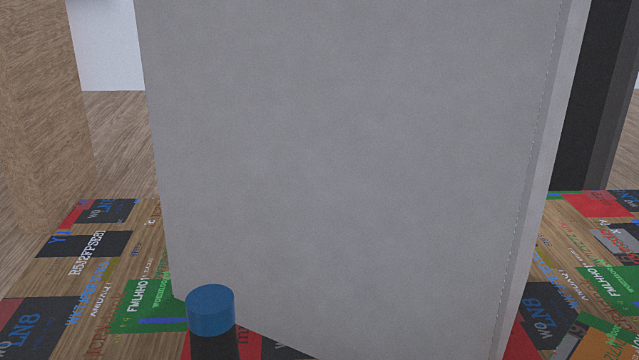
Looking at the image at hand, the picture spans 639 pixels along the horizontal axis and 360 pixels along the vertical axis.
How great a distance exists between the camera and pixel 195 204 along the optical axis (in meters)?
0.587

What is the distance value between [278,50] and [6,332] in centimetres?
48.1

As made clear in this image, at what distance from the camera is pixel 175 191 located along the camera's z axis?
23.51 inches

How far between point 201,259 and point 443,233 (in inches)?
12.34

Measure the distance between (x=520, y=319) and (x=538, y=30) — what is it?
0.424 metres

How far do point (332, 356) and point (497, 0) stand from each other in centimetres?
40.2

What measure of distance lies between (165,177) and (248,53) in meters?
0.204

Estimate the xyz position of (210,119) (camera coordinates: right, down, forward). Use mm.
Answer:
(-114, -63, 527)

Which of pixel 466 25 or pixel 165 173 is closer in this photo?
pixel 466 25

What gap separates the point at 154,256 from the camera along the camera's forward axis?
765 mm

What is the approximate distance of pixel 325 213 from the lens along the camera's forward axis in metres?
0.497

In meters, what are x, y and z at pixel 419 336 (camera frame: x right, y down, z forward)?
(0.098, 0.152, 0.496)

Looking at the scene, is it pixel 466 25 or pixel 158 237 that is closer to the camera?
pixel 466 25

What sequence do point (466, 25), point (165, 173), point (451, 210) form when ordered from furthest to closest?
point (165, 173)
point (451, 210)
point (466, 25)

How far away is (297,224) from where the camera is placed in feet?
1.710

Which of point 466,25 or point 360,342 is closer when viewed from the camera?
point 466,25

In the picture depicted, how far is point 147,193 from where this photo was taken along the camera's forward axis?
9.237 ft

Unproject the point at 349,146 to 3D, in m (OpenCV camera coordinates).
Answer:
(0.027, -0.030, 0.455)

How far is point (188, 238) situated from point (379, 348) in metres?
0.260

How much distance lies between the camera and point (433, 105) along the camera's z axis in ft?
1.321

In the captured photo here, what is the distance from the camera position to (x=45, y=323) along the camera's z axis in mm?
628

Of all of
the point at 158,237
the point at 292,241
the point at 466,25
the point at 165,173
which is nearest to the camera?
the point at 466,25

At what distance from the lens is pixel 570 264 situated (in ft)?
2.494
